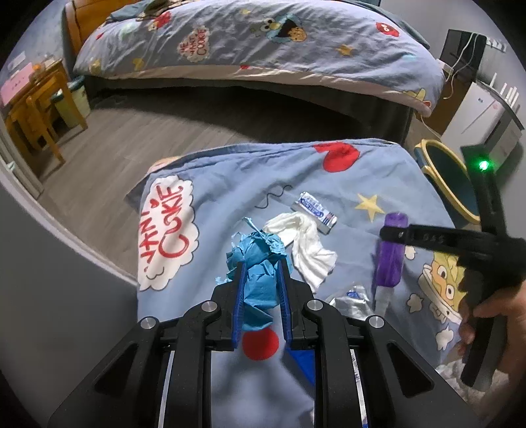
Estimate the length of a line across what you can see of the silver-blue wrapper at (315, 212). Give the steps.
Actual size ~ 5.7 cm
Endpoints: (298, 198), (332, 227)
Apparent size = sqrt((332 - 298)**2 + (227 - 198)**2) = 45 px
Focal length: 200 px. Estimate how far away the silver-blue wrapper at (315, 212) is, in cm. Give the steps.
Distance from the camera = focal length * actual size / apparent size = 200 * 5.7 / 45 = 25.3 cm
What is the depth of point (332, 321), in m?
0.06
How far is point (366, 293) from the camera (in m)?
0.21
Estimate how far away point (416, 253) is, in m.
0.23
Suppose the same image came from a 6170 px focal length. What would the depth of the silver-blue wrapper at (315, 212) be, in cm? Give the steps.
Distance from the camera = focal length * actual size / apparent size = 6170 * 5.7 / 45 = 781.5 cm
